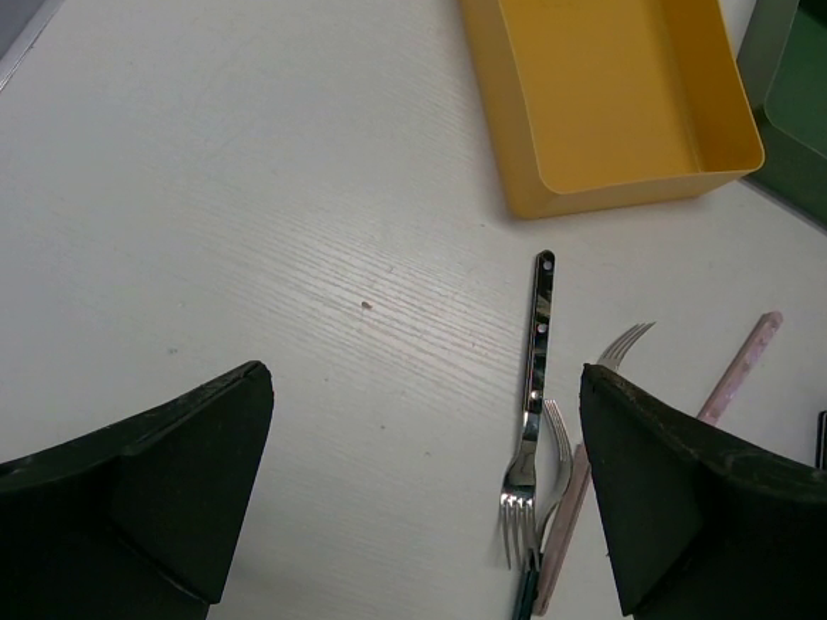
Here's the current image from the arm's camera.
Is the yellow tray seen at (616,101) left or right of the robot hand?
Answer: right
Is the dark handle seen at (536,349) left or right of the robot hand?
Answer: right
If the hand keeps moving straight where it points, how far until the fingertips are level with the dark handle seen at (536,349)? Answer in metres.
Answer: around 0.143m
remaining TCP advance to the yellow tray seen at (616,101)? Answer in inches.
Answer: around 12.9in
